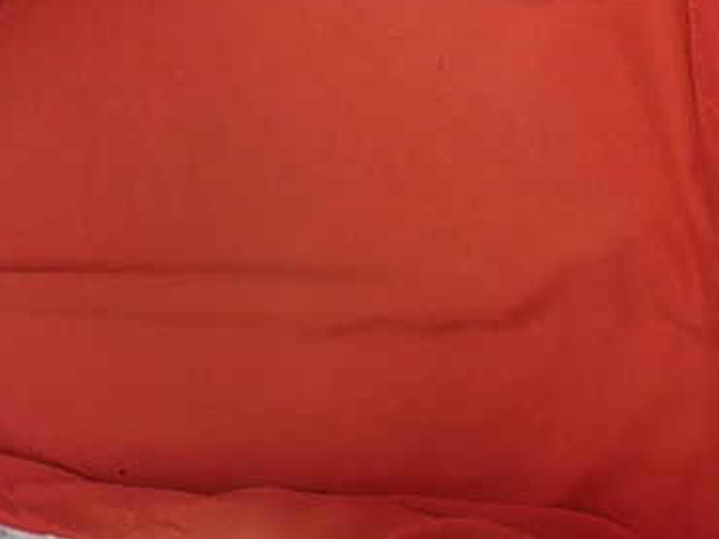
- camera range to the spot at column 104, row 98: 12.4 in
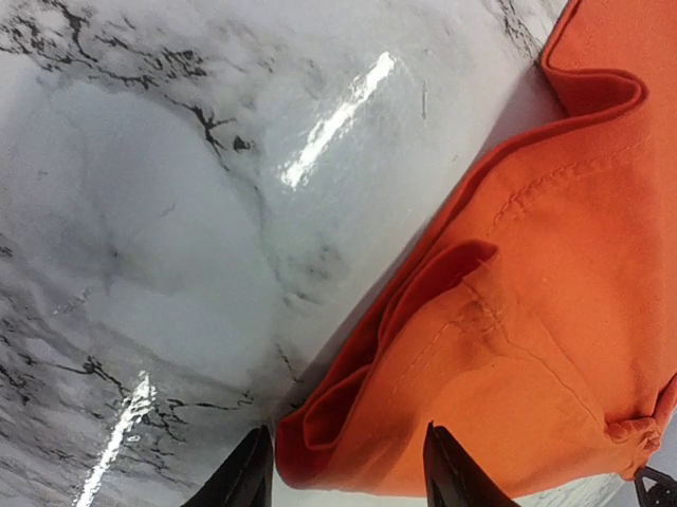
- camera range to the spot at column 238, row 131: 2.7 in
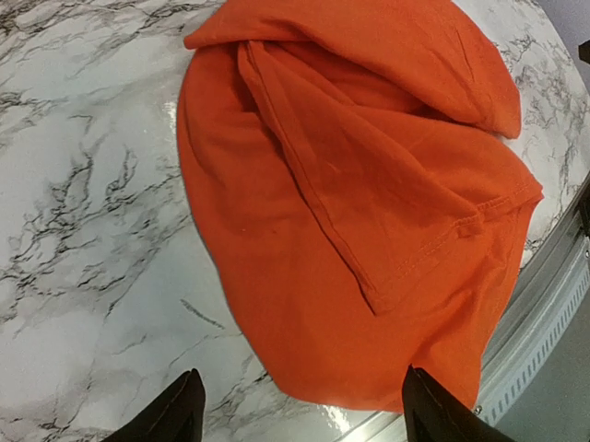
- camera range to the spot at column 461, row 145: 7.0 in
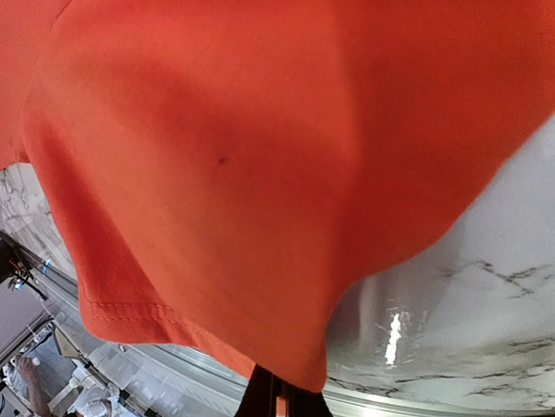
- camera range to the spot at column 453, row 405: 3.0 in
